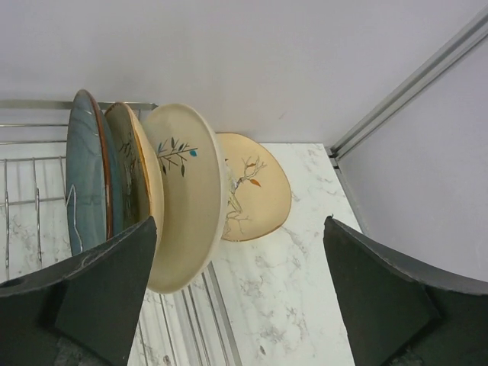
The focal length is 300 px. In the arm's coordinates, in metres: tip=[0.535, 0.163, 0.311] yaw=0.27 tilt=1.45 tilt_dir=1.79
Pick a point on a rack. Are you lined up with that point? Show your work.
Rack: at (184, 325)
Spot straight below the gripper: (159, 316)
Offset right in the picture ≈ 0.033 m
Offset up in the picture ≈ -0.010 m
Picture right, in the arm's axes = (cos(yaw), sin(yaw)) = (cos(0.27), sin(0.27)) = (0.964, 0.267)
Picture up, in the arm's axes = (-sin(yaw), cos(yaw)) = (-0.267, 0.964)
Move = offset right × picture right + offset up × picture up = 0.033 × (0.964, 0.267) + (-0.010) × (-0.267, 0.964) = (0.034, -0.001) m
Target = tip + move = (0.535, 0.163) + (0.034, -0.001) = (0.569, 0.162) m
Distance to move = √(0.034² + (-0.001)²) = 0.034 m
Lined up (within 0.02 m)? 0.034 ≥ 0.02, so no
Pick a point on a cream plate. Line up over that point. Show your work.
Cream plate: at (142, 194)
Spot straight below the gripper: (159, 316)
Offset right in the picture ≈ -0.047 m
Offset up in the picture ≈ 0.058 m
Picture right, in the arm's axes = (cos(yaw), sin(yaw)) = (cos(0.27), sin(0.27)) = (0.964, 0.267)
Picture up, in the arm's axes = (-sin(yaw), cos(yaw)) = (-0.267, 0.964)
Move = offset right × picture right + offset up × picture up = -0.047 × (0.964, 0.267) + 0.058 × (-0.267, 0.964) = (-0.061, 0.043) m
Target = tip + move = (0.535, 0.163) + (-0.061, 0.043) = (0.474, 0.206) m
Distance to move = √((-0.061)² + 0.043²) = 0.075 m
Already lined up (within 0.02 m)? 0.075 ≥ 0.02, so no
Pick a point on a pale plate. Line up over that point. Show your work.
Pale plate: at (184, 141)
Spot straight below the gripper: (159, 316)
Offset right in the picture ≈ -0.018 m, after correcting for the viewing angle (in raw pixels, the point is right of the landing spot)
Offset up in the picture ≈ 0.146 m
Picture right, in the arm's axes = (cos(yaw), sin(yaw)) = (cos(0.27), sin(0.27)) = (0.964, 0.267)
Picture up, in the arm's axes = (-sin(yaw), cos(yaw)) = (-0.267, 0.964)
Move = offset right × picture right + offset up × picture up = -0.018 × (0.964, 0.267) + 0.146 × (-0.267, 0.964) = (-0.056, 0.136) m
Target = tip + move = (0.535, 0.163) + (-0.056, 0.136) = (0.479, 0.299) m
Distance to move = √((-0.056)² + 0.136²) = 0.147 m
Already lined up (within 0.02 m)? 0.147 ≥ 0.02, so no
